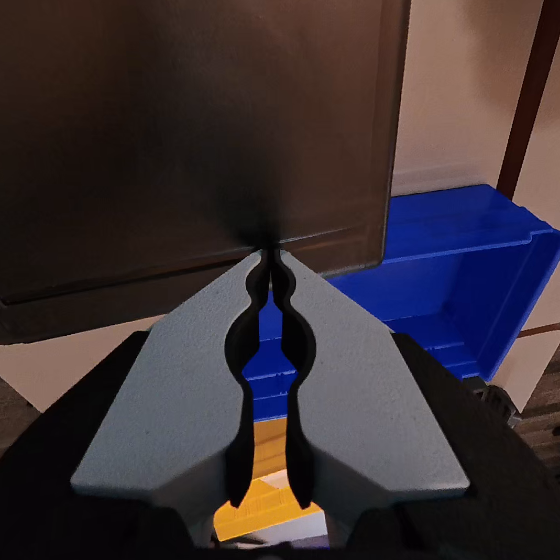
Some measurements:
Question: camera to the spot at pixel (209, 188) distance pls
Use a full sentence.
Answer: In camera coordinates, the spot at pixel (209, 188) has a depth of 13.2 cm.

